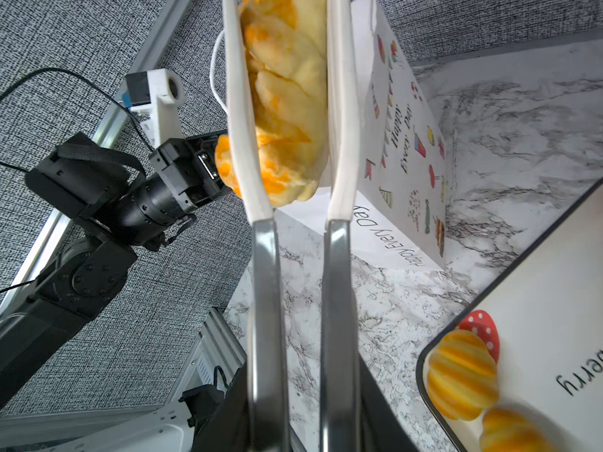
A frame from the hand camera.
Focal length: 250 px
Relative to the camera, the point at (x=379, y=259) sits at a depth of 37 cm.
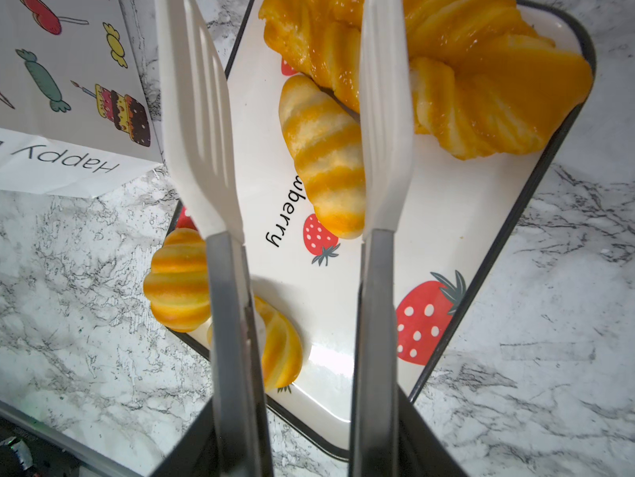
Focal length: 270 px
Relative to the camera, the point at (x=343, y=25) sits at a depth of 19 cm.
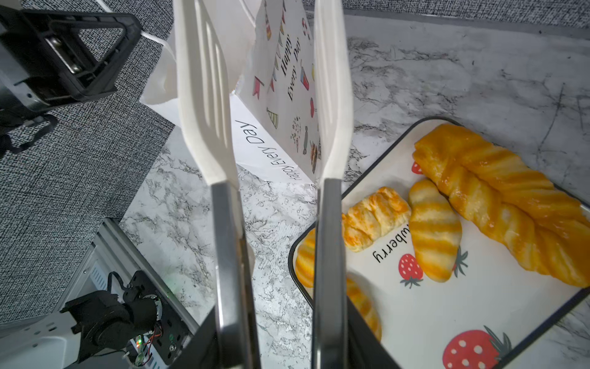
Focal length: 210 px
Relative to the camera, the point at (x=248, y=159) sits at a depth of 30 cm.
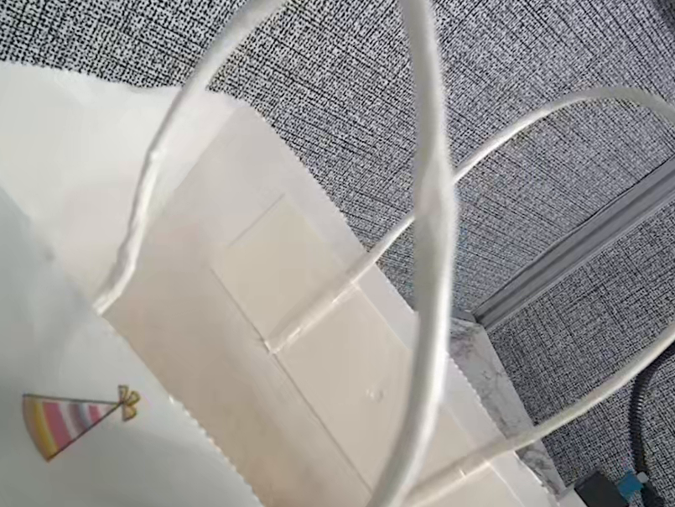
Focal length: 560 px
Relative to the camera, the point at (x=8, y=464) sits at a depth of 12 cm.
